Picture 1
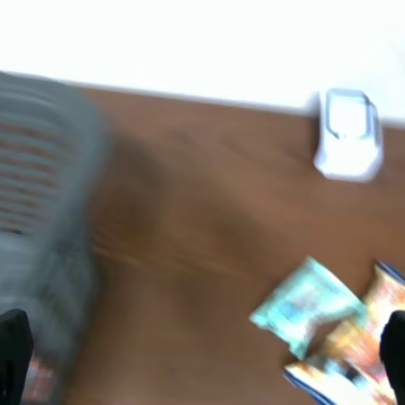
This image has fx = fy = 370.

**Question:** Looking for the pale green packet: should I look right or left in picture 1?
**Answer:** right

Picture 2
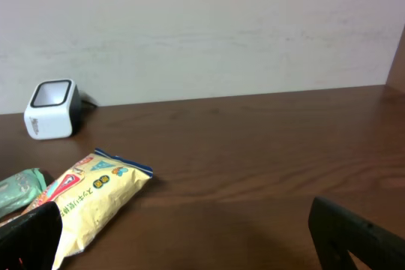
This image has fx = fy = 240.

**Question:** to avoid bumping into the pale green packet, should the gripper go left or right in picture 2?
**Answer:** right

